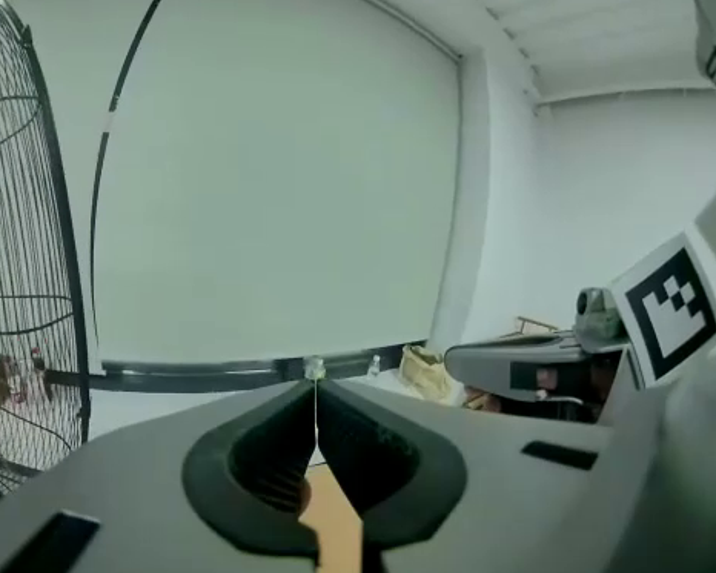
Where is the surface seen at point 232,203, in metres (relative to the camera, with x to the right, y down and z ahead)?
(-0.428, -0.289, 0.695)

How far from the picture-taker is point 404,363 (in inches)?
55.58

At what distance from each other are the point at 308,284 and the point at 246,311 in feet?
0.884

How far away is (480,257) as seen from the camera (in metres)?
1.305

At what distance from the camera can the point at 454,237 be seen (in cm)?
141.0

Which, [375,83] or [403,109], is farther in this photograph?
[403,109]

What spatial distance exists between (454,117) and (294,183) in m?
1.204

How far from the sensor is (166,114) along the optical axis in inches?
19.09

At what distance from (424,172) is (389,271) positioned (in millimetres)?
579

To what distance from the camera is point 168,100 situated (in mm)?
472

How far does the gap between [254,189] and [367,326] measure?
824 millimetres

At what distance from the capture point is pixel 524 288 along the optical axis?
184.9cm

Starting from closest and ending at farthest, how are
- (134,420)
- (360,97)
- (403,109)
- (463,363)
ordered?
(463,363), (134,420), (360,97), (403,109)

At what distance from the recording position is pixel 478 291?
1357 millimetres

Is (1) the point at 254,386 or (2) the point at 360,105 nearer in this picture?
(2) the point at 360,105

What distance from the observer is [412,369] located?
4.461 ft

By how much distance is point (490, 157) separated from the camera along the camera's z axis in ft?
3.967

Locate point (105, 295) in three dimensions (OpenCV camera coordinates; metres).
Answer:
(-0.831, 0.047, 0.500)

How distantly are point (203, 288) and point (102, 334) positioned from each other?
42.5 cm

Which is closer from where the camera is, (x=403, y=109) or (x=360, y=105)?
(x=360, y=105)

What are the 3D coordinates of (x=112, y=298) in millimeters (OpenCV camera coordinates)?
(-808, 57, 518)

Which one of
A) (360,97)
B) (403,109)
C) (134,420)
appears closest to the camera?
(134,420)

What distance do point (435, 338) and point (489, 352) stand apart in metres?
1.429
